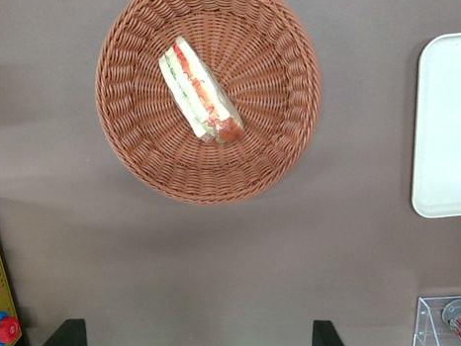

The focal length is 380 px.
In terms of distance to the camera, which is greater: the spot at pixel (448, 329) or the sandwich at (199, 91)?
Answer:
The spot at pixel (448, 329)
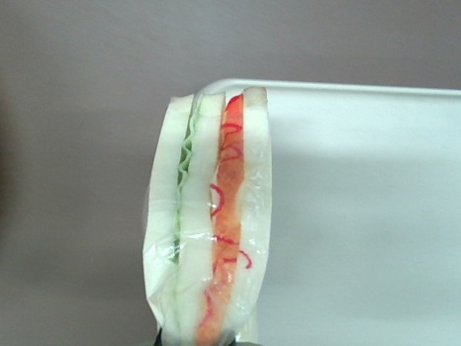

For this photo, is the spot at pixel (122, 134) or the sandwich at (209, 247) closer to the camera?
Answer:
The sandwich at (209, 247)
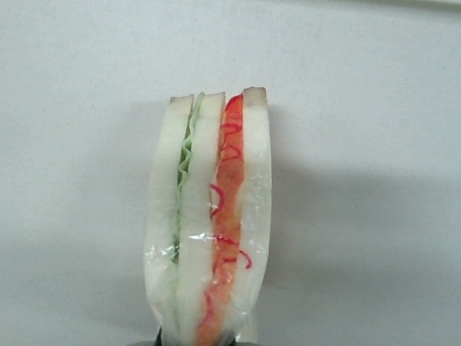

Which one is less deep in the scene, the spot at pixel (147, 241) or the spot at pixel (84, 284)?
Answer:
The spot at pixel (147, 241)
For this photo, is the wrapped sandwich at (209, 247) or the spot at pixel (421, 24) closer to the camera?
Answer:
The wrapped sandwich at (209, 247)
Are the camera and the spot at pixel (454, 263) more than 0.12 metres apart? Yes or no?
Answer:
Yes
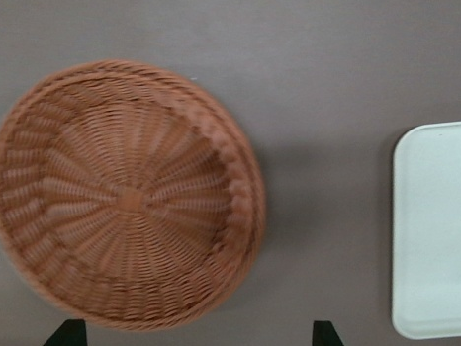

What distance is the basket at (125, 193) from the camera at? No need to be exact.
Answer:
0.44 metres
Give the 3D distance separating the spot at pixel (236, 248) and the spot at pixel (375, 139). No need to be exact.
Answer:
0.19 metres
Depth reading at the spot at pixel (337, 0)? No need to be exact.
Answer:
0.40 metres
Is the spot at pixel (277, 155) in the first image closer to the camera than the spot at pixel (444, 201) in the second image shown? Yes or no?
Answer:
No
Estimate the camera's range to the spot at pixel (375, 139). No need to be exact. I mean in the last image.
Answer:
0.43 metres
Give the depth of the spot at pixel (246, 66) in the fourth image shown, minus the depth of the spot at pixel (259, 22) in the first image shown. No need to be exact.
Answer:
-0.10 metres
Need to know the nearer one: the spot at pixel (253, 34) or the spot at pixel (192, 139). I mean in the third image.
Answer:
The spot at pixel (192, 139)
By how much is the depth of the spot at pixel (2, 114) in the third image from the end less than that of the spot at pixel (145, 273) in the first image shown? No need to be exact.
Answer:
0.35 metres
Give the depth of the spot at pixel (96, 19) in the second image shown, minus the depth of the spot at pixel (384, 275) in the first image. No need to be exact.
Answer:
-0.36 metres
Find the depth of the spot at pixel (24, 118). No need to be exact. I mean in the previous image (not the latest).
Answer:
0.23 metres
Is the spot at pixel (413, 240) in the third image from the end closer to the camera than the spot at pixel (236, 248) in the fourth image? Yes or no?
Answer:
Yes
